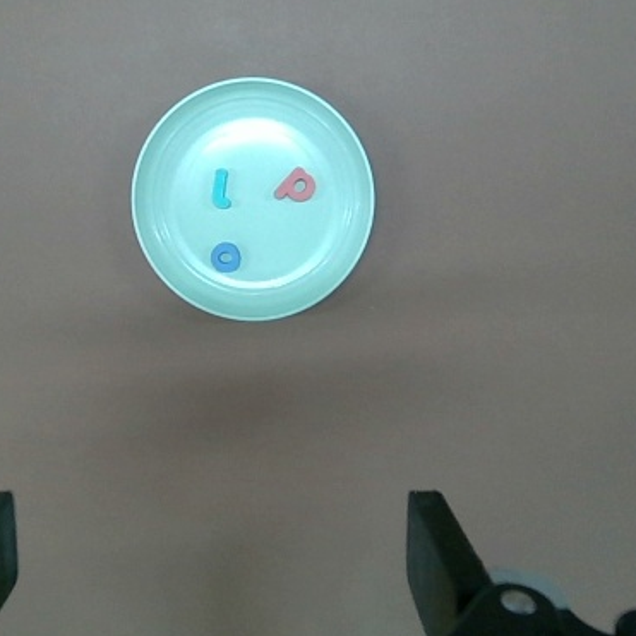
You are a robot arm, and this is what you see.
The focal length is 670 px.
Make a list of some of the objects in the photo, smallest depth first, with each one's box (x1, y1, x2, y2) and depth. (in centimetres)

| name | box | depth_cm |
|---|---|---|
| red letter | [274, 166, 315, 202] | 55.6 |
| mint green plate | [132, 77, 374, 321] | 55.9 |
| blue letter | [211, 242, 242, 273] | 56.5 |

